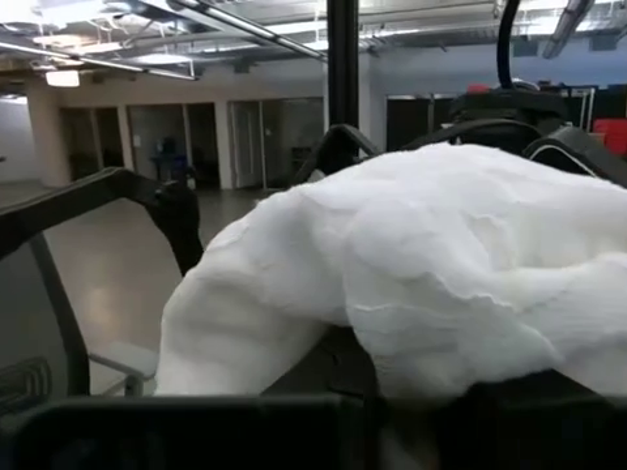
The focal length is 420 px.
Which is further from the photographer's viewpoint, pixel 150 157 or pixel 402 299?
pixel 150 157

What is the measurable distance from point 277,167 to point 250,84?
3.729 feet

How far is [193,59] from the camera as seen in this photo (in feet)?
18.236

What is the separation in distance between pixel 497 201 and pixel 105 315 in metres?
3.680

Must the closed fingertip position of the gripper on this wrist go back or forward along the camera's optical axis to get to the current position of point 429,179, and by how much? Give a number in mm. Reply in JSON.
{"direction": "back", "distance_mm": 21}

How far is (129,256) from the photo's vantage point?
4.693m

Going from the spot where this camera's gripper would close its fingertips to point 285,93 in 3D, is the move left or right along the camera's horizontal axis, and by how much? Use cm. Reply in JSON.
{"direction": "left", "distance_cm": 37.8}

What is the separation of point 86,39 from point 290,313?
20.987 feet

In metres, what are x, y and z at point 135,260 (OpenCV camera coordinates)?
(-1.825, 0.265, 4.548)

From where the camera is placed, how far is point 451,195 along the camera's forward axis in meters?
0.081

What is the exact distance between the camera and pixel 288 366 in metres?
0.090

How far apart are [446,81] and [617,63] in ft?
5.866

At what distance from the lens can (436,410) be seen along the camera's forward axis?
0.242 ft

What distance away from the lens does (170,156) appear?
19.392 ft

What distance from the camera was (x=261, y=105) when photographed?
5.729 metres

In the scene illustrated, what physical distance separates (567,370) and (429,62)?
18.116ft

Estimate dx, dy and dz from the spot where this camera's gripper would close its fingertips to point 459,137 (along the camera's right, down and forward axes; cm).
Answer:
(6.2, -7.5, 12.9)

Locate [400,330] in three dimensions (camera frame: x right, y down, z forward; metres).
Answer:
(0.015, 0.016, 0.069)

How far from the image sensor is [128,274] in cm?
414.0

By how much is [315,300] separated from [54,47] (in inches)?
259.17

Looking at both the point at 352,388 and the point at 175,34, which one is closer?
the point at 352,388

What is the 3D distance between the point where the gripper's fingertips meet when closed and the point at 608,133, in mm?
2218

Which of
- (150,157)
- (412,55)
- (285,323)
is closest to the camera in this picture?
(285,323)

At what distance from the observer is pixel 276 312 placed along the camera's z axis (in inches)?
3.48

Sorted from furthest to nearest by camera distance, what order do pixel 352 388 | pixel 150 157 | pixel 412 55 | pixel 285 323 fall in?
1. pixel 150 157
2. pixel 412 55
3. pixel 285 323
4. pixel 352 388

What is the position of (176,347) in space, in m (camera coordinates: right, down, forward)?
(-0.029, 0.024, 0.094)

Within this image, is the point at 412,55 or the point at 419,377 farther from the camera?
the point at 412,55
